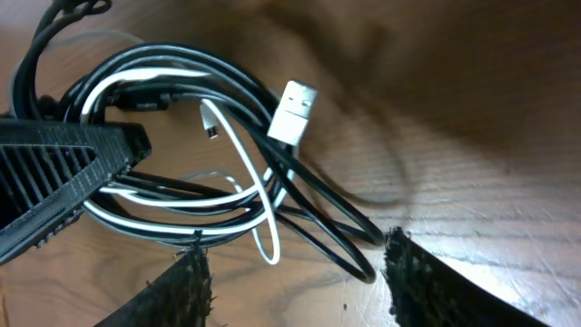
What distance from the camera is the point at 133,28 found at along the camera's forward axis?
0.284m

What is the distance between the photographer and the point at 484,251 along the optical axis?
0.461 ft

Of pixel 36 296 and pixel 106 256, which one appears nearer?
pixel 106 256

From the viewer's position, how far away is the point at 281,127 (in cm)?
12.4

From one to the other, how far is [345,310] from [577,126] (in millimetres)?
151

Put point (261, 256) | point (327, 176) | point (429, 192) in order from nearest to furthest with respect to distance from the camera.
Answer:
point (429, 192), point (327, 176), point (261, 256)

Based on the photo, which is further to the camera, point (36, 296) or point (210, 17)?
point (36, 296)

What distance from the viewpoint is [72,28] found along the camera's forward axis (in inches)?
14.00

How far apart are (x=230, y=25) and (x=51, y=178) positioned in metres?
0.153

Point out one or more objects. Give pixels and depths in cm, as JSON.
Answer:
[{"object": "white USB plug", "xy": [292, 112], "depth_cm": 12.2}]

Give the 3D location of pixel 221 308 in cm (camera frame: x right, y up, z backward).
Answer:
(-5.8, -12.6, -25.3)

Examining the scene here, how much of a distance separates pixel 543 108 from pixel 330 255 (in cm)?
13.0

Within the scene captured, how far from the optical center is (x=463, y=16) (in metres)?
0.136

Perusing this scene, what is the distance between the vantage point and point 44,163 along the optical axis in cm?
12.0

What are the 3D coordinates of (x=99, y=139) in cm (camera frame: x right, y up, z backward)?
(-7.8, 0.9, -12.1)

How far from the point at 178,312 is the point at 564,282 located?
0.511ft

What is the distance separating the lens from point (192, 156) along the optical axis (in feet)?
0.830

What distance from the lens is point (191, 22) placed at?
0.782 feet
